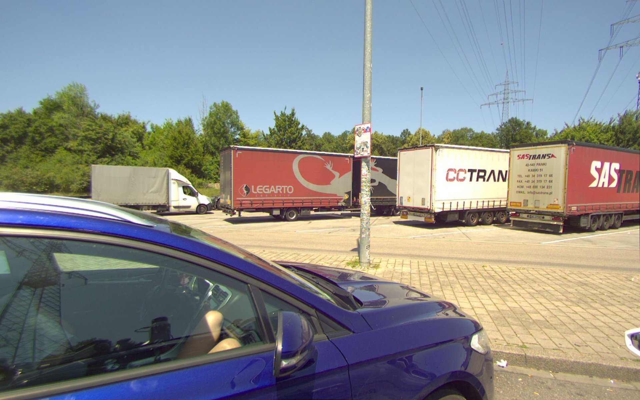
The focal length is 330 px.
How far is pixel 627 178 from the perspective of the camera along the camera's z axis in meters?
17.7

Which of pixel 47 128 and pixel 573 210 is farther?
pixel 47 128

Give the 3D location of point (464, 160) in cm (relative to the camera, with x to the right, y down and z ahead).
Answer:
(733, -210, 1696)

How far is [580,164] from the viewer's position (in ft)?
49.2

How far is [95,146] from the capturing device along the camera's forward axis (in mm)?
35886

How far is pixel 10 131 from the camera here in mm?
36931

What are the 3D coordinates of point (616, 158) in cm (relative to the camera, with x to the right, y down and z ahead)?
(1516, -216, 1691)

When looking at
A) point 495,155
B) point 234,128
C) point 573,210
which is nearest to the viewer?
point 573,210

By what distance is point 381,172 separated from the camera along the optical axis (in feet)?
73.8

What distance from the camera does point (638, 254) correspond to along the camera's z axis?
30.6ft

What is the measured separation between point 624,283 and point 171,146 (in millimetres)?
38661

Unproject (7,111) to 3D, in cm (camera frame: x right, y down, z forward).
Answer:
(-3819, -1063, 3981)

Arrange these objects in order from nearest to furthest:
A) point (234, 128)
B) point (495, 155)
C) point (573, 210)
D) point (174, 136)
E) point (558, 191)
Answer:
point (558, 191) → point (573, 210) → point (495, 155) → point (174, 136) → point (234, 128)

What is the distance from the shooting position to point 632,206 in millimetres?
19701

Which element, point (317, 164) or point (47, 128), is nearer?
point (317, 164)

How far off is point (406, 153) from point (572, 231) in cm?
816

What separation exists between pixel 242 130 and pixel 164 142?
9.29m

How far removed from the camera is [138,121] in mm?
43920

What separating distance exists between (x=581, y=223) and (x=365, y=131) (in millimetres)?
14890

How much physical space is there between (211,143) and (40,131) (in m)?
20.2

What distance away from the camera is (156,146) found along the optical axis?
4218cm

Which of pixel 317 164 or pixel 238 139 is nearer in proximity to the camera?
pixel 317 164

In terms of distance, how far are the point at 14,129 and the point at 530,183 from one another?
5072 cm
